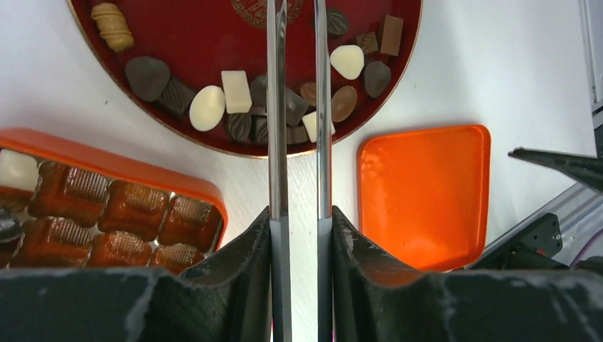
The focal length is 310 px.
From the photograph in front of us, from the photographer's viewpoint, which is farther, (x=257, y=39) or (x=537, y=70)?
(x=537, y=70)

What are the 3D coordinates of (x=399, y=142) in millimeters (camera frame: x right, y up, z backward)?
(106, 33, -348)

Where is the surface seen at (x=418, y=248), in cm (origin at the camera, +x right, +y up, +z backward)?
(14.2, -9.6, -38.7)

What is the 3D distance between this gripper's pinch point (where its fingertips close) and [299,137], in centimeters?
14.6

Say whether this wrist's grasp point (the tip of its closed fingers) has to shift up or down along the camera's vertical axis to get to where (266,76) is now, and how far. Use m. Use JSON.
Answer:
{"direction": "up", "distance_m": 0.102}

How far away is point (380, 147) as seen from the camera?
0.34 metres

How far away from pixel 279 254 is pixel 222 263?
1.15 inches

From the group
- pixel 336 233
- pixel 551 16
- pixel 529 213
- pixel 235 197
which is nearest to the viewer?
pixel 336 233

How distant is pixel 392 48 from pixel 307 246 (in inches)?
8.85

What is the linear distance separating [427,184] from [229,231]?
23.7cm

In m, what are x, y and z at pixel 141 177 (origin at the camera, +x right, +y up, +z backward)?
(-0.120, -0.004, -0.223)

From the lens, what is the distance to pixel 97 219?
228 mm

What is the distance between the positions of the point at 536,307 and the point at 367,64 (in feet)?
0.96

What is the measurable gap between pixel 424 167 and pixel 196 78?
267 mm

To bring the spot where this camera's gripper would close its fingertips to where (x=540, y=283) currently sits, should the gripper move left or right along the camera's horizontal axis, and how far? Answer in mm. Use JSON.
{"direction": "right", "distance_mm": 28}

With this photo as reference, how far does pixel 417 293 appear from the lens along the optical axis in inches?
1.51

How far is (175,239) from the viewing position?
0.827ft

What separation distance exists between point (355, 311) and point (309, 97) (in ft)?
0.81

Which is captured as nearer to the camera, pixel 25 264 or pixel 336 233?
pixel 336 233

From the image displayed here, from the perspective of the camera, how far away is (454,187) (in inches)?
15.25

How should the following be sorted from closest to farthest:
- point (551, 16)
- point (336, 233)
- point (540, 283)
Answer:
point (540, 283)
point (336, 233)
point (551, 16)

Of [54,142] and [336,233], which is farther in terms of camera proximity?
[54,142]

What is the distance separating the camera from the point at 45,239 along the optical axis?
0.23 metres

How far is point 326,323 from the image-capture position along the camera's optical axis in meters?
0.11

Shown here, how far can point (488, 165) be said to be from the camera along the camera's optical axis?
39.0cm

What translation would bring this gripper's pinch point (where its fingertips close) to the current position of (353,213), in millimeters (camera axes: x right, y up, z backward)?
(55, -28, -200)

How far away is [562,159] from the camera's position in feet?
0.47
